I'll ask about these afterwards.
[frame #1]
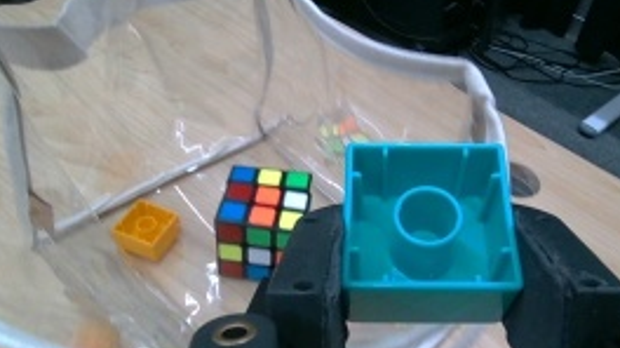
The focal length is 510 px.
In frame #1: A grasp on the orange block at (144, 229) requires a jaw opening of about 3.9 centimeters.
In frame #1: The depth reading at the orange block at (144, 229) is 34.8 centimeters.
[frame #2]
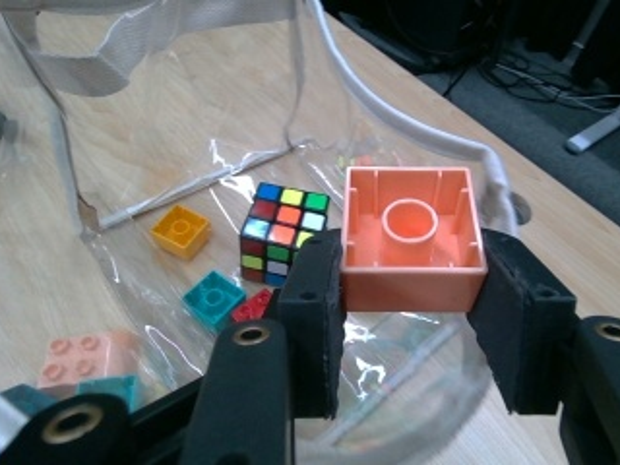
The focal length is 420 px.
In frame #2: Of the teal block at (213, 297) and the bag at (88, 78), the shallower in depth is the bag.
